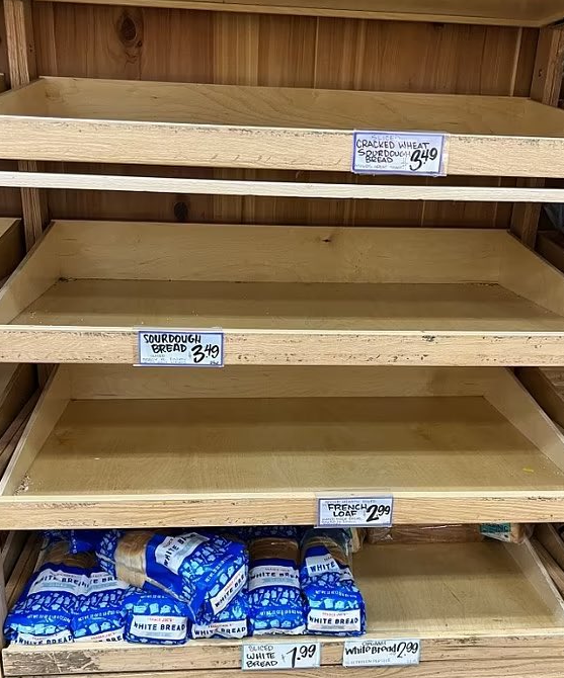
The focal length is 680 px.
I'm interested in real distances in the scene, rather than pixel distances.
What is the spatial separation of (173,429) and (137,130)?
73 centimetres

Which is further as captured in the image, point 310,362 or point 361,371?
point 361,371

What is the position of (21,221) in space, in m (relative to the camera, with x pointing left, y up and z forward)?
(0.59, 0.27, 1.53)

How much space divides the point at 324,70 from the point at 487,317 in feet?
2.21

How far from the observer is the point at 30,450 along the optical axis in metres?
1.36

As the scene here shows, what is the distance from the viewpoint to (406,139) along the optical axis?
1.06 metres

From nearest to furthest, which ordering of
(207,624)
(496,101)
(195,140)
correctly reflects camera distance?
(195,140)
(207,624)
(496,101)

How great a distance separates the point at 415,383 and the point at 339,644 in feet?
2.18

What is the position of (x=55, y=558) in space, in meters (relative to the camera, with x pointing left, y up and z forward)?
(0.48, -0.46, 1.45)

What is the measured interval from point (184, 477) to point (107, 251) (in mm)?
563

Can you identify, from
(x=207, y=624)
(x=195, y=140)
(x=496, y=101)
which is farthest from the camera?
(x=496, y=101)

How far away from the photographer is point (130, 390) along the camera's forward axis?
167 cm

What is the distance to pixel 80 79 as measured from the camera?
1.47 meters

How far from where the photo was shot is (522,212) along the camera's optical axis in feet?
5.43

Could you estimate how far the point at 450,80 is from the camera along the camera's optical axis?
160 centimetres

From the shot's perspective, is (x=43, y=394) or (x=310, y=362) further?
(x=43, y=394)

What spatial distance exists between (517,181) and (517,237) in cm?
13

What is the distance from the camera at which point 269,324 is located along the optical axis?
1.32m

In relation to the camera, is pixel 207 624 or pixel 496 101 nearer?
pixel 207 624

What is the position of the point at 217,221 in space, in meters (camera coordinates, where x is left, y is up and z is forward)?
(0.15, 0.28, 1.63)

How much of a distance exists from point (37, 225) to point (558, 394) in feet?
4.06

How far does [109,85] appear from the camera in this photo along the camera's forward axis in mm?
1477

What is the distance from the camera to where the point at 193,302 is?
144cm
